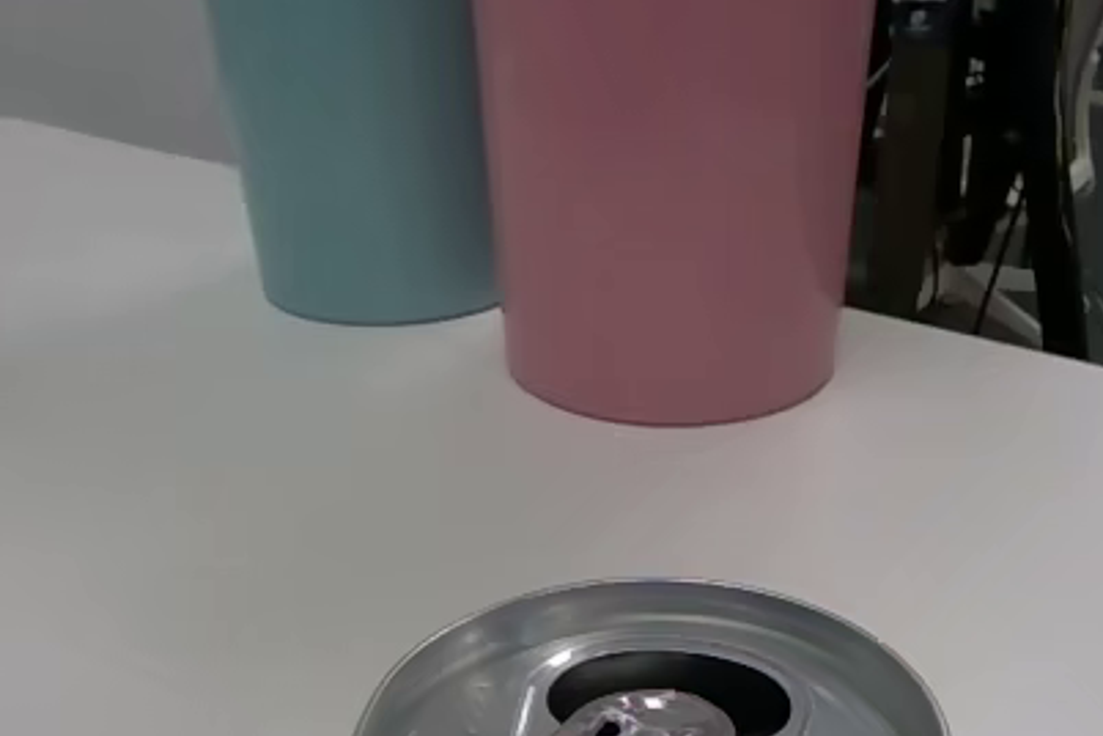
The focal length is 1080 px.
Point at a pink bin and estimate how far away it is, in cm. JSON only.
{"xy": [673, 37], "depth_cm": 35.4}
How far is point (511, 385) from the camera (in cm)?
46.2
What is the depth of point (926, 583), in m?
0.338
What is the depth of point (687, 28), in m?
0.352
